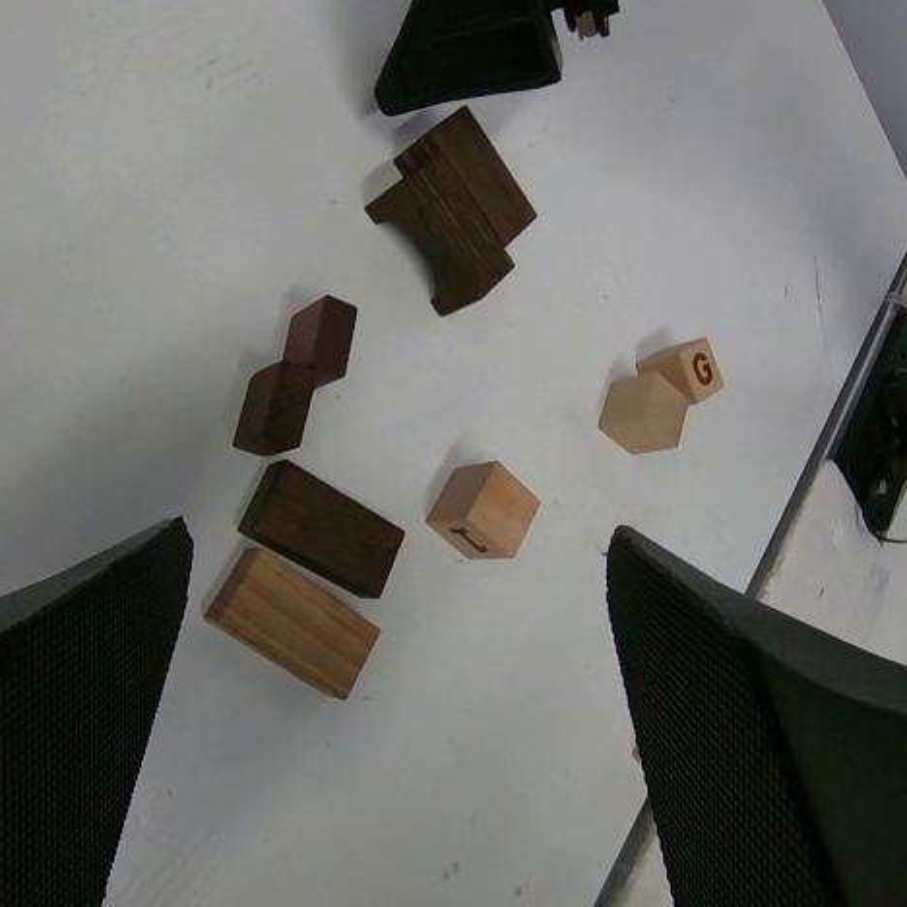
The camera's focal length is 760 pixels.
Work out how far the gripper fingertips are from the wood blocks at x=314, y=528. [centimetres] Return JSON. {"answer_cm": 13.5}
